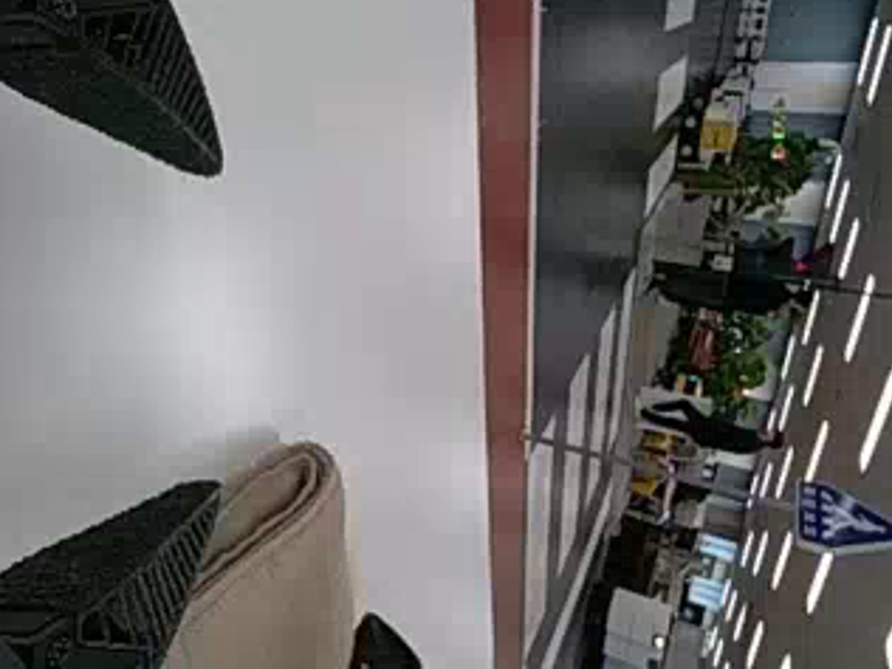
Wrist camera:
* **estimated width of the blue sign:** 44 cm
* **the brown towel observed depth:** 34 cm
